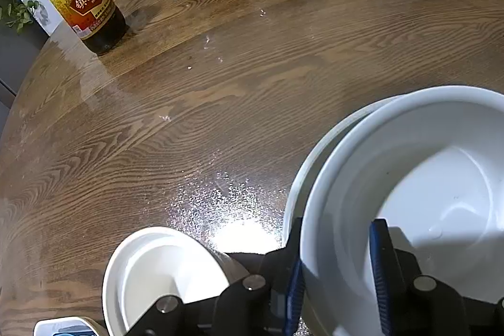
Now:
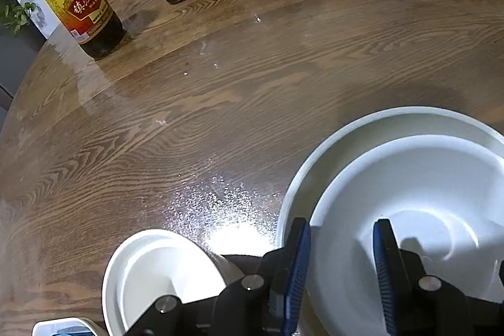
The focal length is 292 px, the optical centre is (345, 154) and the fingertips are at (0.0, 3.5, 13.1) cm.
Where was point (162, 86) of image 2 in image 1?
[165, 81]
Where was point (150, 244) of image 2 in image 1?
[151, 243]
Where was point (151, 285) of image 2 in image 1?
[153, 284]
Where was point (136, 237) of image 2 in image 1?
[138, 235]
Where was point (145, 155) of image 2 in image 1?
[148, 151]
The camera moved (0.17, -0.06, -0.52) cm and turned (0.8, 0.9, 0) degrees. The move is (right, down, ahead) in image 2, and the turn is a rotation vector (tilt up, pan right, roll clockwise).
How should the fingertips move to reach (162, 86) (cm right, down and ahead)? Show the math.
Match in image 1: (165, 81)
Lens distortion: too large to triangulate
Depth by eye ≈ 23.3 cm
Right of the camera ≈ -17.5 cm
Down from the camera ≈ -6.5 cm
From the fingertips = (right, down, depth) - fingertips = (-17.5, -6.5, 23.3) - (0.0, 3.5, 13.1) = (-17.5, -10.0, 10.2) cm
Between the fingers? no
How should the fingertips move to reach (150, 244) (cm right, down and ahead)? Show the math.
Match in image 1: (151, 243)
Lens distortion: too large to triangulate
Depth by eye ≈ 12.2 cm
Right of the camera ≈ -10.2 cm
Down from the camera ≈ 4.7 cm
From the fingertips = (right, down, depth) - fingertips = (-10.2, 4.7, 12.2) - (0.0, 3.5, 13.1) = (-10.2, 1.2, -0.9) cm
Between the fingers? no
